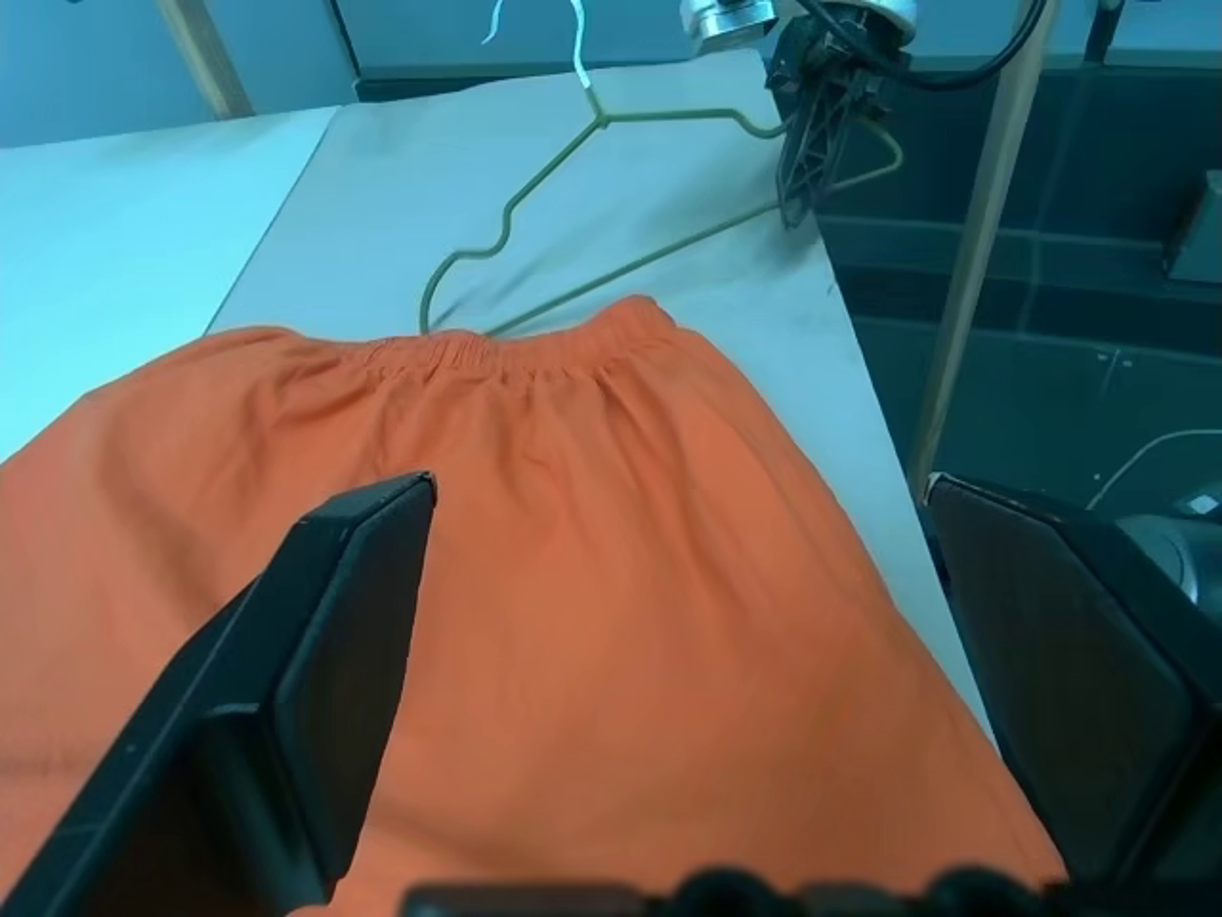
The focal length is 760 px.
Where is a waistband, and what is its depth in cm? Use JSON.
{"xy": [631, 323], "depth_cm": 39.2}
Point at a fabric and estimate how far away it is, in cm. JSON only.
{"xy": [669, 673], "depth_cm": 26.7}
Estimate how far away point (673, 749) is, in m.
0.248
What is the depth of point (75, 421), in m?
0.362
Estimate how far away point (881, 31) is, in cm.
37.2
